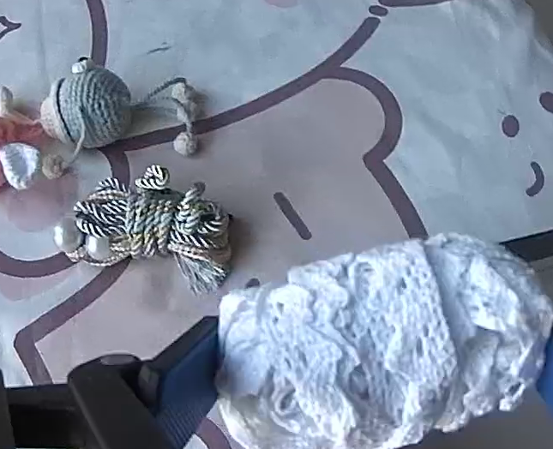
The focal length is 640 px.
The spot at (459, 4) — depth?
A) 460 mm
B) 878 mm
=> A)
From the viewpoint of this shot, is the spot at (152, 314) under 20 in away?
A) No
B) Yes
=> B)
